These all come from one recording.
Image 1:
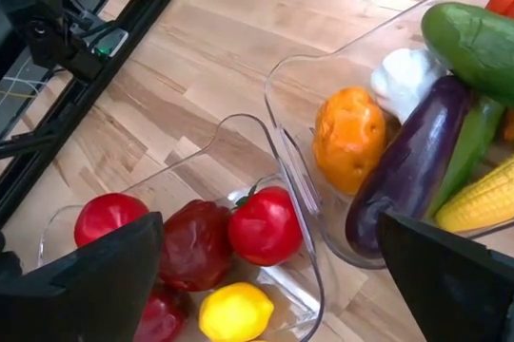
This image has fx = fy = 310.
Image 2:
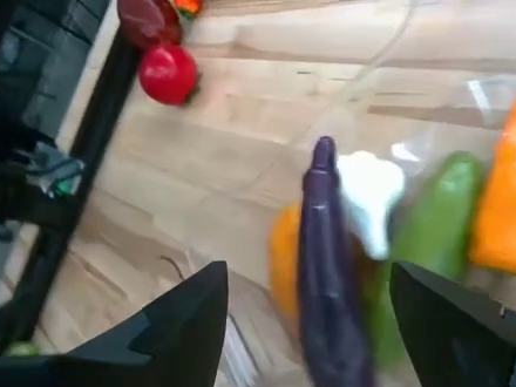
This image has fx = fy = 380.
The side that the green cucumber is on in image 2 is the right.
